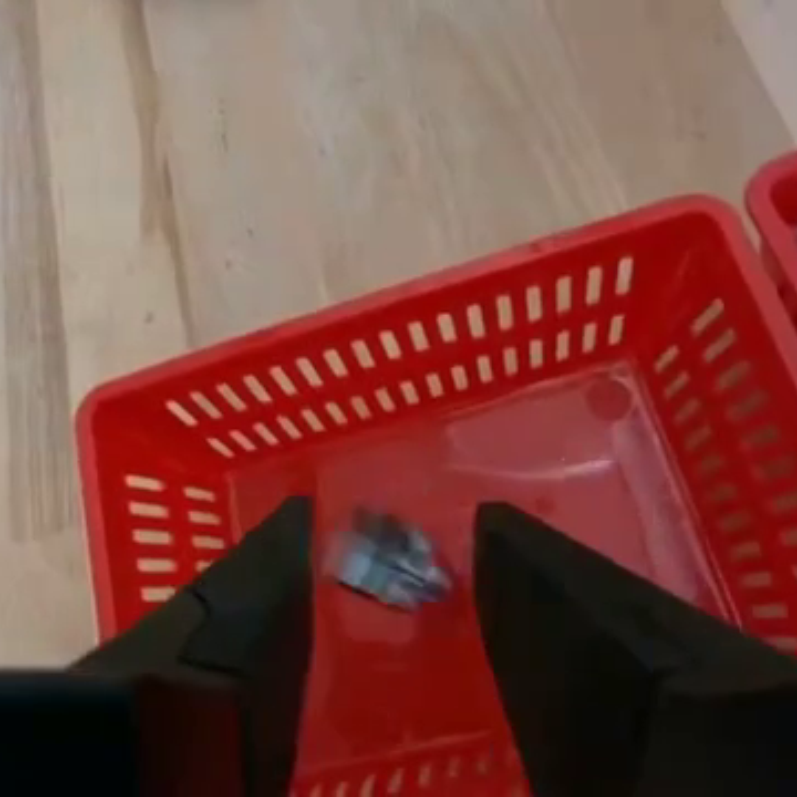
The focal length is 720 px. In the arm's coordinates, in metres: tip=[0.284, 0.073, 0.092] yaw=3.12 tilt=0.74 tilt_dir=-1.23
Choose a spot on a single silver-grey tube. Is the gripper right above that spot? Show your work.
Single silver-grey tube: at (388, 561)
Where the gripper would land: (466, 574)
Error right in the image: about -0.019 m
Error up in the image: about 0.004 m
Image right, in the arm's axes = (cos(yaw), sin(yaw)) = (cos(3.12), sin(3.12)) = (-1.000, 0.022)
Image up, in the arm's axes = (-sin(yaw), cos(yaw)) = (-0.022, -1.000)
Move = error right * image right + error up * image up = -0.019 * (-1.000, 0.022) + 0.004 * (-0.022, -1.000) = (0.019, -0.004) m
Target = tip + move = (0.284, 0.073) + (0.019, -0.004) = (0.303, 0.069) m
Distance to move = sqrt(0.019^2 + (-0.004)^2) = 0.019 m
Lined up (within 0.02 m)? 0.019 < 0.02, so yes
